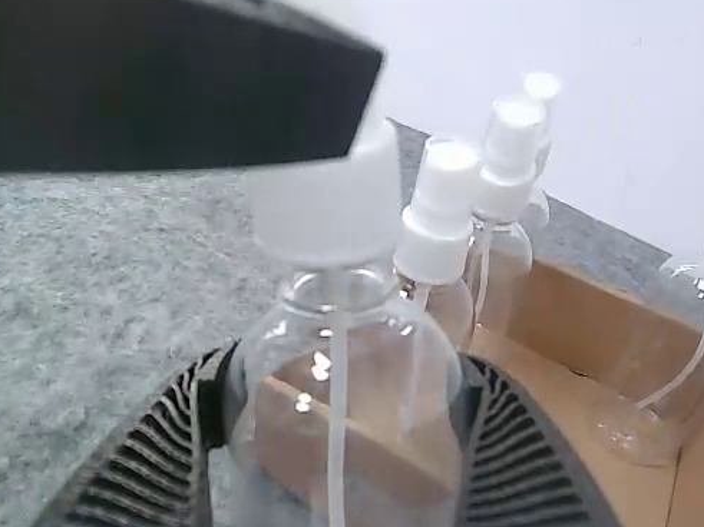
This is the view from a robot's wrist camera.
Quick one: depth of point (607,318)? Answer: 31.3 centimeters
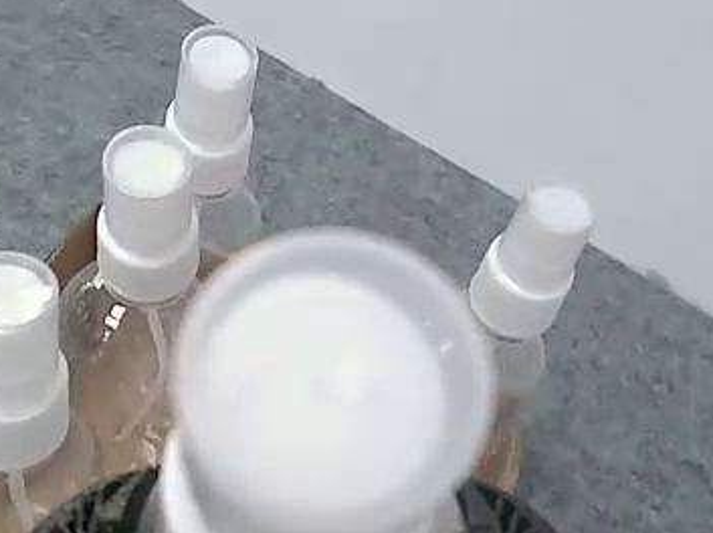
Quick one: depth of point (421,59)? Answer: 43.9 centimeters
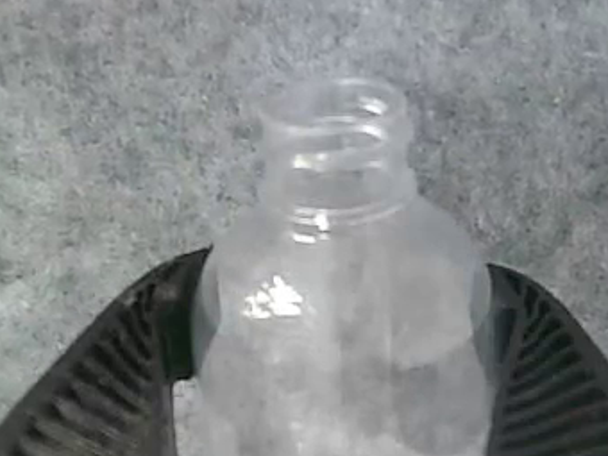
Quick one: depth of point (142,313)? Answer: 11.9 centimeters
